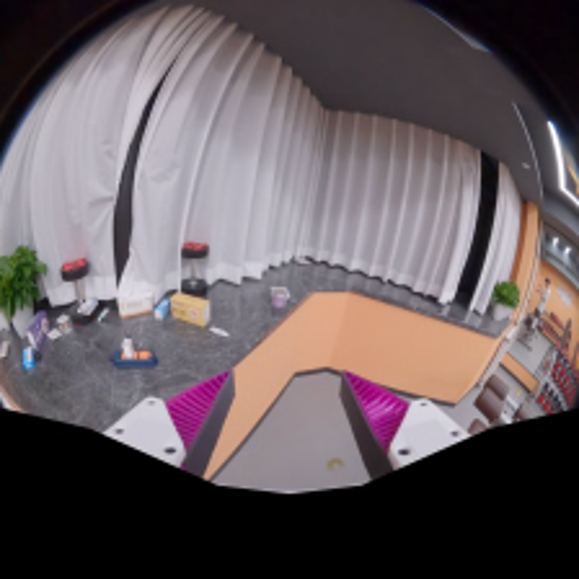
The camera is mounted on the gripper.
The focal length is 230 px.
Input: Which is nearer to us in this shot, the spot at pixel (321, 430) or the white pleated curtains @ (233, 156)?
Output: The white pleated curtains @ (233, 156).
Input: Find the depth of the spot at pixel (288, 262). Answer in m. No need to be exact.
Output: Approx. 2.0 m.
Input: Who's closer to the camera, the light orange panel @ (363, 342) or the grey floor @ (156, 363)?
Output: The grey floor.
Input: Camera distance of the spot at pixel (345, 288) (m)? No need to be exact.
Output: Approx. 1.7 m.
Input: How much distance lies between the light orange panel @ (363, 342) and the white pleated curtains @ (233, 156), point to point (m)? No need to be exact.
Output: Approx. 1.7 m.
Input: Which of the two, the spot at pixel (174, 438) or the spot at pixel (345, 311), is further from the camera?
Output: The spot at pixel (345, 311).
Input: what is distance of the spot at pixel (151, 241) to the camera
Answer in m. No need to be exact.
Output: Approx. 0.8 m.
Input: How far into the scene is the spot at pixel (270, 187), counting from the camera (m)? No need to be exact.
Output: Approx. 1.2 m.
